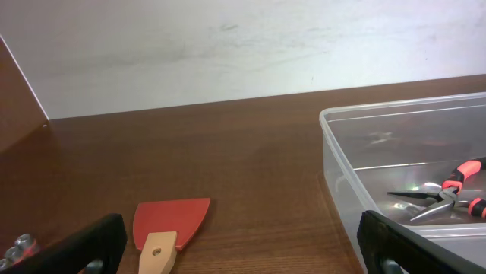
What side-to-side motion aligns the claw with the pliers at (448, 202)? A rough figure will do.
Answer:
231 millimeters to the right
Suppose you drive the end effector forward by 200 millimeters. Would you still come up short of the pliers at (448, 202)?
Answer:
no
